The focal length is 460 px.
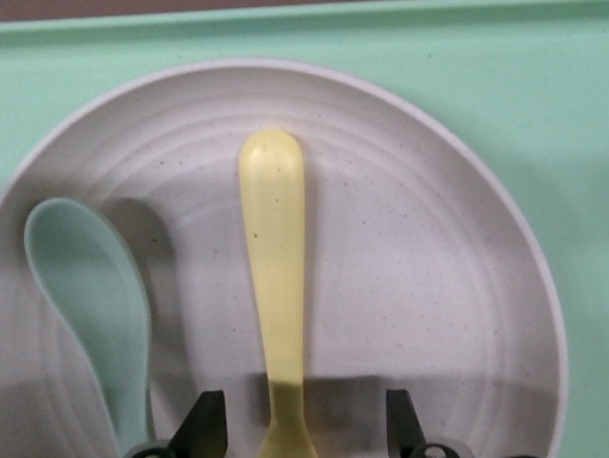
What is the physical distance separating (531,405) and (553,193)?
7.1 cm

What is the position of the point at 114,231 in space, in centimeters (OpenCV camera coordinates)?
(-6.2, 0.1, 15.5)

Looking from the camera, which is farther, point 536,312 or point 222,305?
point 222,305

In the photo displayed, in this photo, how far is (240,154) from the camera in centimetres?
15.5

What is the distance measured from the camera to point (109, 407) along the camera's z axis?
0.536ft

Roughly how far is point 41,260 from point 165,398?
6.6 cm

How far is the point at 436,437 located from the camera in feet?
0.524

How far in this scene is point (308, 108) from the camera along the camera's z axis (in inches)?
5.97

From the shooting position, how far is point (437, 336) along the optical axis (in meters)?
0.158

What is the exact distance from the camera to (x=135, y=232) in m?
0.171

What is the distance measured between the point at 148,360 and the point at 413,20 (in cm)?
14.4

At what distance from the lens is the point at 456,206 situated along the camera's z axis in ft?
0.492

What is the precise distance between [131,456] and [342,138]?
4.36 inches

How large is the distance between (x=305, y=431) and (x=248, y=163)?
95 mm

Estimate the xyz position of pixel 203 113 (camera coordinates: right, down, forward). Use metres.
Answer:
(-0.033, -0.038, 0.156)

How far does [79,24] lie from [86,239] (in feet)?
0.239

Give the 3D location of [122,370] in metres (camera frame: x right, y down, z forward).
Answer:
(-0.063, 0.049, 0.162)

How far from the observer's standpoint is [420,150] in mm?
145

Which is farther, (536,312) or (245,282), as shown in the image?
(245,282)

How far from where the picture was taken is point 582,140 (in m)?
0.147
